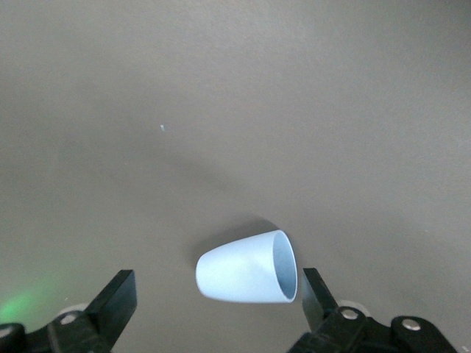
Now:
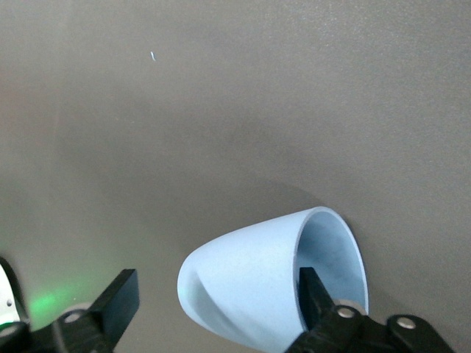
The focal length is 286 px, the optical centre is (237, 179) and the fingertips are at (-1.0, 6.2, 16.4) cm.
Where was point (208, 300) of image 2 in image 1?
[220, 293]
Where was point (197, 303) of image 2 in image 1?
[213, 295]
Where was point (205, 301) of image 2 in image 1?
[218, 293]
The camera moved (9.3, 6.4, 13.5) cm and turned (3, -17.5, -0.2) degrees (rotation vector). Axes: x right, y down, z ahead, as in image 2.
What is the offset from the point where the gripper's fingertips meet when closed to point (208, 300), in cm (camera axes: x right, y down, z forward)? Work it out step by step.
Same point in image 1: (220, 293)
Lens distortion: small
Without the rotation = (220, 293) rotated by (-3, 17.5, 0.2) degrees = (309, 315)
Shift in x = 309 - 208 = 101 px
Pixels from centre = 309 - 237 = 72 px
Depth = (focal length * move right - pixels from centre * move ahead) / shift = (286 * 9.3 - 72 * 13.5) / 101 = (2659.8 - 972) / 101 = 1687.8 / 101 = 16.7 cm
Right of the camera = (x - centre x) * depth / focal length = (208 - 237) * 16.7 / 286 = -1.7 cm
Down from the camera = (y - centre y) * depth / focal length = (300 - 179) * 16.7 / 286 = 7.1 cm
Offset = (right, down, depth) - fingertips = (-1.7, 7.1, 16.7) - (-1.0, 6.2, 16.4) = (-0.7, 0.9, 0.3) cm
Between the fingers? yes
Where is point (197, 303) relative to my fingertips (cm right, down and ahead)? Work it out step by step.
Same point in image 1: (213, 295)
Lens distortion: small
Without the rotation = (213, 295) rotated by (-3, 17.5, 0.2) degrees = (302, 316)
Shift in x = 302 - 197 = 105 px
Pixels from centre = 302 - 237 = 65 px
Depth = (focal length * move right - pixels from centre * move ahead) / shift = (286 * 9.3 - 65 * 13.5) / 105 = (2659.8 - 877.5) / 105 = 1782.3 / 105 = 17.0 cm
Right of the camera = (x - centre x) * depth / focal length = (197 - 237) * 17.0 / 286 = -2.4 cm
Down from the camera = (y - centre y) * depth / focal length = (303 - 179) * 17.0 / 286 = 7.4 cm
Offset = (right, down, depth) - fingertips = (-2.4, 7.4, 17.0) - (-1.0, 6.2, 16.4) = (-1.4, 1.2, 0.6) cm
Between the fingers? maybe
